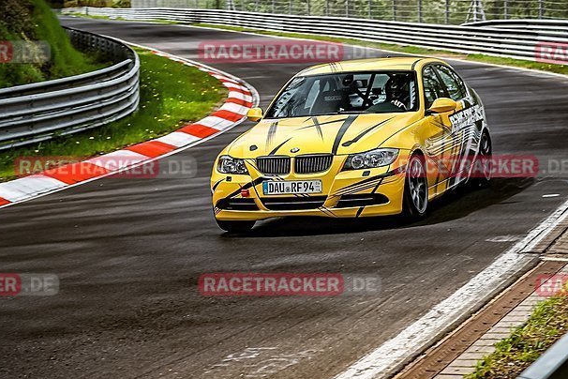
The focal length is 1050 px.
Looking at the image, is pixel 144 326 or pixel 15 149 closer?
pixel 144 326

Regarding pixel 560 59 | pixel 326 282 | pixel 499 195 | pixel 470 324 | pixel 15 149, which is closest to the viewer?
pixel 470 324

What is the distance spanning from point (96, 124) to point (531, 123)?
7.61 metres

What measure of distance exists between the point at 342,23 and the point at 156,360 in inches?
1382

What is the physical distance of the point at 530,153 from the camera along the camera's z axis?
43.4ft

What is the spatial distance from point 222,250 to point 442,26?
2532 centimetres

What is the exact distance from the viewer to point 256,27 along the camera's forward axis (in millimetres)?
47448

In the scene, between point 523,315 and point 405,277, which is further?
point 405,277

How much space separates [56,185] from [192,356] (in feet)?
29.3

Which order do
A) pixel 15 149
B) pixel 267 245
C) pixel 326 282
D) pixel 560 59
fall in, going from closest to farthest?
1. pixel 326 282
2. pixel 267 245
3. pixel 15 149
4. pixel 560 59

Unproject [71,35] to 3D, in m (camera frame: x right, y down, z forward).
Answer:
(-7.14, -5.19, 35.24)

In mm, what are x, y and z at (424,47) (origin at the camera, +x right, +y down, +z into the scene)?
(4521, -4582, 33718)

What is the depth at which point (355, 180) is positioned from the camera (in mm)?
9043

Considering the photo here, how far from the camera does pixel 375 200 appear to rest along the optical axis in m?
9.07

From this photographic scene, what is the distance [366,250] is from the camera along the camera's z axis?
27.5 ft

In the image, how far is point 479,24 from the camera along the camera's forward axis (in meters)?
31.8

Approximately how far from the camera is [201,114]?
21.1m

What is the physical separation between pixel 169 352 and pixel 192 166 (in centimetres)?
897

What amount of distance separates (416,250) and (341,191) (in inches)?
42.3

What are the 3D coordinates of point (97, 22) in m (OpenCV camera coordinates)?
(-10.26, -9.13, 57.45)

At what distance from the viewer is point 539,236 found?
8.37 meters

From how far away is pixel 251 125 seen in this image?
19.7 m

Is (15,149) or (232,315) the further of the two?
(15,149)
